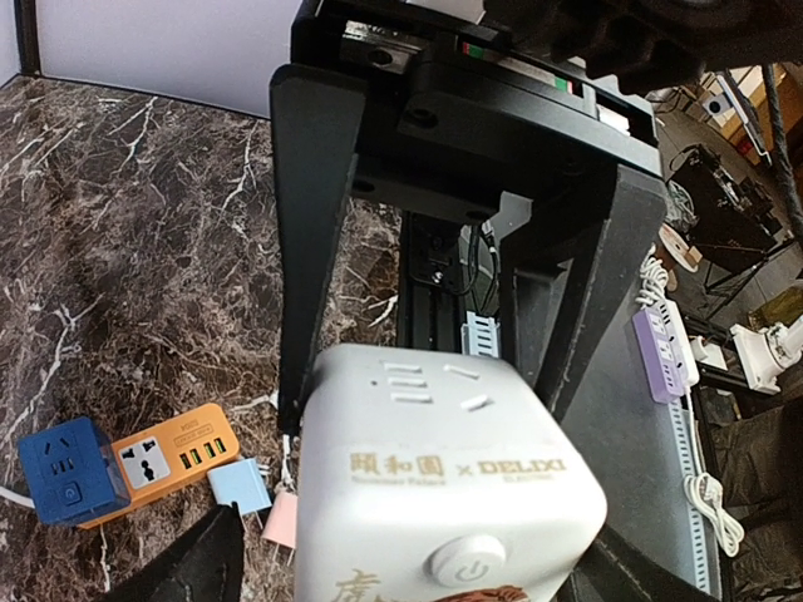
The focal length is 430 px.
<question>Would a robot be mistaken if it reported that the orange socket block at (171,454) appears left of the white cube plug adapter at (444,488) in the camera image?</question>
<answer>No</answer>
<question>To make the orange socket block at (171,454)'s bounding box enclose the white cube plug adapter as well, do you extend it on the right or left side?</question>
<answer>Right</answer>
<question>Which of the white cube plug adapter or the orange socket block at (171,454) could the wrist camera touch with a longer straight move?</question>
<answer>The orange socket block</answer>
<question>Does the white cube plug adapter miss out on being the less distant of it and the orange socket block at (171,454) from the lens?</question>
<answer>No</answer>
